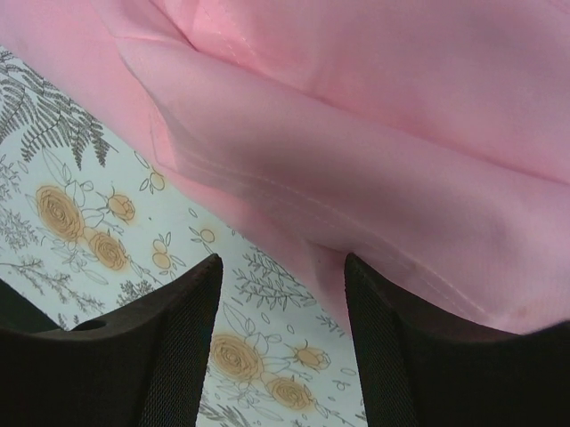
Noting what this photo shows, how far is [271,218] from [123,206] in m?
0.099

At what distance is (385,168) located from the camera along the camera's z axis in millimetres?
123

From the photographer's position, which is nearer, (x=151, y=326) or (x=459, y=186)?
(x=151, y=326)

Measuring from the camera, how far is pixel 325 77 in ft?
0.423

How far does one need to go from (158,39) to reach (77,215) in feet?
0.452

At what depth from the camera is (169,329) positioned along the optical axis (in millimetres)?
83

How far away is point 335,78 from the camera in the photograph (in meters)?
0.128

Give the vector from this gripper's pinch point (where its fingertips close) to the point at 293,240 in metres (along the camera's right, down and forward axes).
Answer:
(0.005, -0.009, 0.011)

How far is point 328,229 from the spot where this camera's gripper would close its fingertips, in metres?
0.024

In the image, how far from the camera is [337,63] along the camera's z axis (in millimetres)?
126

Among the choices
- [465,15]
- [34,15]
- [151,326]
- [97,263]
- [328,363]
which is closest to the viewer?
[151,326]

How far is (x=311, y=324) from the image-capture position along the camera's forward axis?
18.8 centimetres

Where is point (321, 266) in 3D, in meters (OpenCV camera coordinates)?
(0.016, 0.023, 0.161)

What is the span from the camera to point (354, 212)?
0.138 meters

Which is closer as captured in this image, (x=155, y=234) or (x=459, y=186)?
(x=459, y=186)

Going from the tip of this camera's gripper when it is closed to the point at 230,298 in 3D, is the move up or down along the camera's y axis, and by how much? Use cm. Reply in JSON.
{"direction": "down", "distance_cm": 2.8}

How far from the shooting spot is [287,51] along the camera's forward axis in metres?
0.129

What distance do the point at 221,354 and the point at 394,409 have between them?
0.543 feet

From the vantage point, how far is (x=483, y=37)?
0.366 feet

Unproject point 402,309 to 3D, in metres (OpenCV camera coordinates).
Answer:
(0.029, 0.023, 0.087)

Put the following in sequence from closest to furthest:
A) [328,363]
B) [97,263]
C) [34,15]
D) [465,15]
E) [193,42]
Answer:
[465,15] < [193,42] < [34,15] < [328,363] < [97,263]

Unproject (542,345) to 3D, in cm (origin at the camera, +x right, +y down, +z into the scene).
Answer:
(2.9, 1.4, 3.9)

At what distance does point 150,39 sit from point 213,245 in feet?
0.332

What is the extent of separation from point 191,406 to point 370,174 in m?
0.095

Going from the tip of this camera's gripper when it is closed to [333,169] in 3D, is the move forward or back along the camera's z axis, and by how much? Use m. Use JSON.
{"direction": "back", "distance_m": 0.021}

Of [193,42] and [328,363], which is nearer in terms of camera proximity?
[193,42]

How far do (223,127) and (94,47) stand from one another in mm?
76
